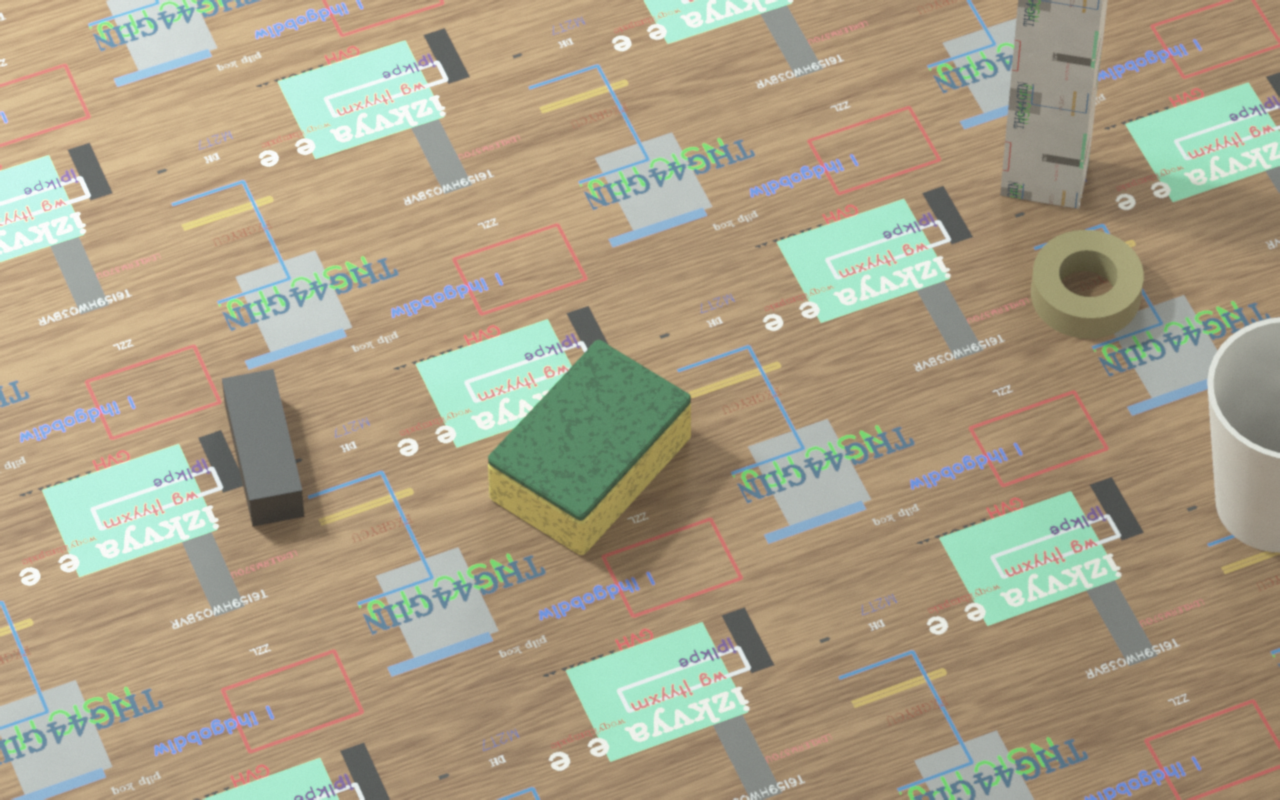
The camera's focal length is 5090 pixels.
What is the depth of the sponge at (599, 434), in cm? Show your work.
Actual size ≈ 10.5 cm
Endpoints: (523, 519), (655, 374)
Size in the image = √((655 − 523)² + (519 − 374)²) = 196 px
Depth = focal length × actual size / size in the image = 5090 × 10.5 / 196 = 272.7 cm
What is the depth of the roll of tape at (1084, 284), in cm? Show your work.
Actual size ≈ 6.0 cm
Endpoints: (1032, 284), (1142, 284)
Size in the image = 1142 − 1032 = 110 px
Depth = focal length × actual size / size in the image = 5090 × 6.0 / 110 = 277.6 cm
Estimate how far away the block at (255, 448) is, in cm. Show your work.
Actual size ≈ 2.9 cm
Endpoints: (236, 453), (290, 441)
Size in the image = √((290 − 236)² + (453 − 441)²) = 55 px
Depth = focal length × actual size / size in the image = 5090 × 2.9 / 55 = 268.4 cm
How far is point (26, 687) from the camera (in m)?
2.63
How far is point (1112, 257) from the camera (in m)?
2.77
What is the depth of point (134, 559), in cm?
268.0
